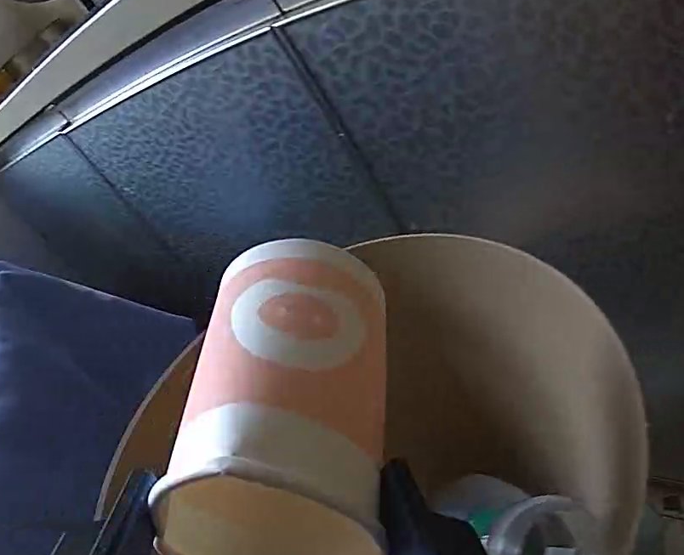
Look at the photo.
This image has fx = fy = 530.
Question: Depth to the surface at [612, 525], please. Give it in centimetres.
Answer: 12.5 centimetres.

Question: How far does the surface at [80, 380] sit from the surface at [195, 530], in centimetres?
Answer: 29.8 centimetres.

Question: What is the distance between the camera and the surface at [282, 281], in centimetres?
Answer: 13.3 centimetres.

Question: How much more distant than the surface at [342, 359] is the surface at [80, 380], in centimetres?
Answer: 24.0 centimetres.

